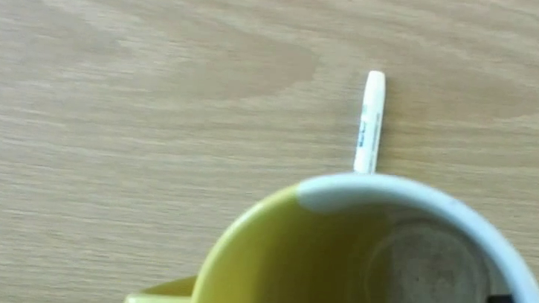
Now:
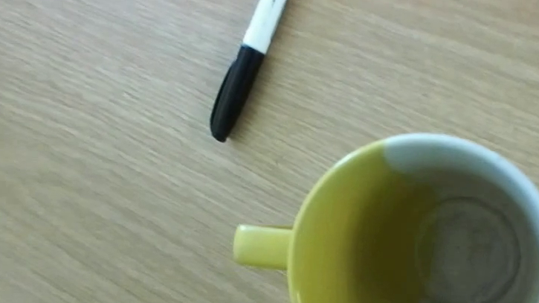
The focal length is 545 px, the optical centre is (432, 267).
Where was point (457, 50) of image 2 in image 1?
[536, 174]
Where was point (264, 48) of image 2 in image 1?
hidden
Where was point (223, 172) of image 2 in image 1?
out of view
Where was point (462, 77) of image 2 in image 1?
out of view
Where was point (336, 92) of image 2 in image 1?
hidden
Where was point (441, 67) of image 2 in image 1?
[525, 190]
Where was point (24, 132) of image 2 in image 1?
out of view
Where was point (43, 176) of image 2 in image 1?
out of view
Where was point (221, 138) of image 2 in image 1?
out of view
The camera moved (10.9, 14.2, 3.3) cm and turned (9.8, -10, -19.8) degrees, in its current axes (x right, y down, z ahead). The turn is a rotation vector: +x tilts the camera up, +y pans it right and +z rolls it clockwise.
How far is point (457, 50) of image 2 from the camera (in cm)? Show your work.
Same point in image 1: (536, 174)
Lens distortion: small
Without the rotation = (536, 174) rotated by (-9.8, 10, 19.8) degrees = (647, 323)
Disparity in y = 323 - 50 = 273 px
Pixels from centre = 323 - 267 = 56 px
Depth = (focal length * move down - pixels from centre * move ahead) / disparity = (545 * 14.2 - 56 * 3.3) / 273 = (7739 - 184.8) / 273 = 7554.2 / 273 = 27.7 cm
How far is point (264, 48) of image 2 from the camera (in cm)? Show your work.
Same point in image 1: hidden, so can't triangulate
Depth ≈ 29.4 cm
